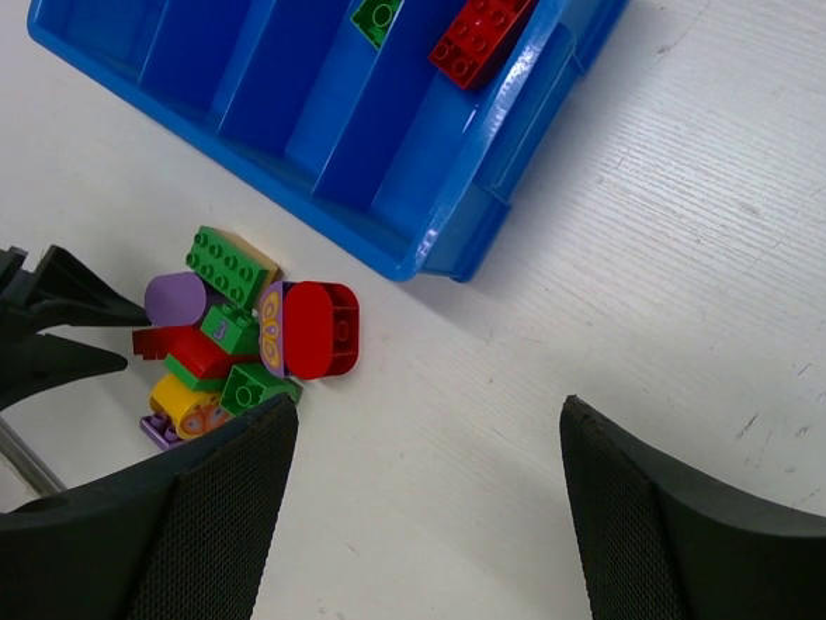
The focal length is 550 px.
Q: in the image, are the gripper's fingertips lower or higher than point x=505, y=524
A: In the image, the gripper's fingertips appear higher than point x=505, y=524.
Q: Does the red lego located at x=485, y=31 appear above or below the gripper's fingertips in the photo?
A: The red lego located at x=485, y=31 appears above the gripper's fingertips in the photo.
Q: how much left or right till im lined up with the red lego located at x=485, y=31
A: It comes to 2.4 centimetres to the right.
